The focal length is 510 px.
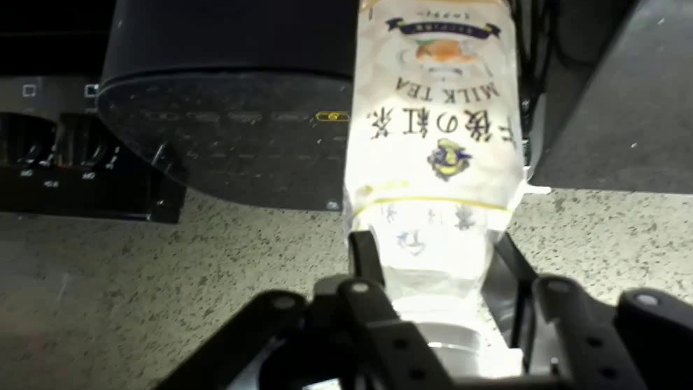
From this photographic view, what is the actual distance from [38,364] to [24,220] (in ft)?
0.594

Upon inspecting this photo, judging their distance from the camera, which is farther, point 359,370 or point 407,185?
point 407,185

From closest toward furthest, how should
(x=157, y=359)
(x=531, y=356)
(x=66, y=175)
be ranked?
(x=531, y=356)
(x=66, y=175)
(x=157, y=359)

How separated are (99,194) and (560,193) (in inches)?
18.50

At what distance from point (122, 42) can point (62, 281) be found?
38.6 centimetres

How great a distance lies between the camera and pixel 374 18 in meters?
0.189

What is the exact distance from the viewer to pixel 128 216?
49.9 cm

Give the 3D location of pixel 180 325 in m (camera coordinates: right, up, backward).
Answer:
(-0.188, -0.148, -0.573)

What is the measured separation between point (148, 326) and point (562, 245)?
46.2 centimetres

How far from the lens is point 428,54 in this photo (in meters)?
0.177

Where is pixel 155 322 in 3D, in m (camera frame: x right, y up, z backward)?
(-0.218, -0.146, -0.579)

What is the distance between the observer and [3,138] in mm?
492

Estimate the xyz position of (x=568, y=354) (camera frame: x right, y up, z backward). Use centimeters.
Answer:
(4.1, -3.0, -9.4)

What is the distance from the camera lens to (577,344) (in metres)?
0.097

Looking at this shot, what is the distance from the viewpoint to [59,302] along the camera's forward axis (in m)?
0.606

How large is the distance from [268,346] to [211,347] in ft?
0.037

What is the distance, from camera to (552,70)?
531mm

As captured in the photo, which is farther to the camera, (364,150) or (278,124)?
(278,124)

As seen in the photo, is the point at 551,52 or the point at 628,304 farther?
the point at 551,52

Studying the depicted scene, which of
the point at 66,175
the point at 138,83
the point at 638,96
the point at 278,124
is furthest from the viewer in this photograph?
the point at 66,175

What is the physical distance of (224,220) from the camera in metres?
0.597

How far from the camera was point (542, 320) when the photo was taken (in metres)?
0.117

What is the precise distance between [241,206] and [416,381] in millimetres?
532
